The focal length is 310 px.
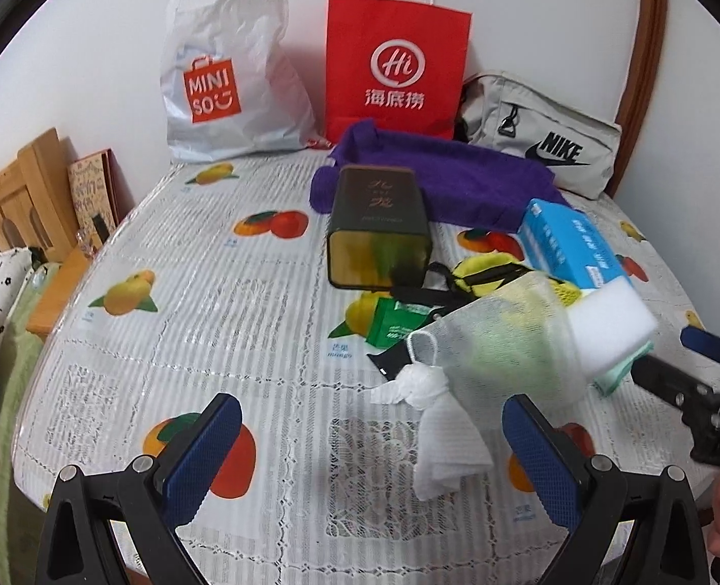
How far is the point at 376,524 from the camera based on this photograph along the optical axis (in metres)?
0.141

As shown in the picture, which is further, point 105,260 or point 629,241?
point 629,241

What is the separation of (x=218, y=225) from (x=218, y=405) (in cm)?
28.2

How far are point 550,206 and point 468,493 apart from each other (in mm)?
303

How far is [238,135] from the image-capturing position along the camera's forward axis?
15.90 inches

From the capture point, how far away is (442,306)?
0.244 metres

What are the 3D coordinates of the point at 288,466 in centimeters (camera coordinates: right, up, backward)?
(-4.4, -10.4, -16.3)

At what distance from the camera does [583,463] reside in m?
0.059

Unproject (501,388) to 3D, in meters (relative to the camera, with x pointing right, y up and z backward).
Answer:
(0.088, -0.059, -0.174)

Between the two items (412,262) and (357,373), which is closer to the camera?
(357,373)

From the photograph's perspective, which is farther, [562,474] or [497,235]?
[497,235]

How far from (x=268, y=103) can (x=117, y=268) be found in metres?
0.298

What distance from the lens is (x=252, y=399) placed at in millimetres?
192

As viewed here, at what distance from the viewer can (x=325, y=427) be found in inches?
7.19

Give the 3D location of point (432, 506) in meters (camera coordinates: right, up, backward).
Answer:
(0.042, -0.126, -0.149)

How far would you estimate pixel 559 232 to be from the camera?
262 mm

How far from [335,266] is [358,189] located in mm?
73

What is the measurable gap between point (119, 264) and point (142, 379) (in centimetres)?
16.6

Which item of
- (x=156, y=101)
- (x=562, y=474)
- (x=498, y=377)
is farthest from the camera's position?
(x=156, y=101)

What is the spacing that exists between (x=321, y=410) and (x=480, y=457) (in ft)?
0.339

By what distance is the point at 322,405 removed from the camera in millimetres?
193

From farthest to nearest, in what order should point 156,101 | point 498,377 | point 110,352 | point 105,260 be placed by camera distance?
point 156,101 > point 105,260 > point 110,352 > point 498,377

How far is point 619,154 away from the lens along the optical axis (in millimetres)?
544
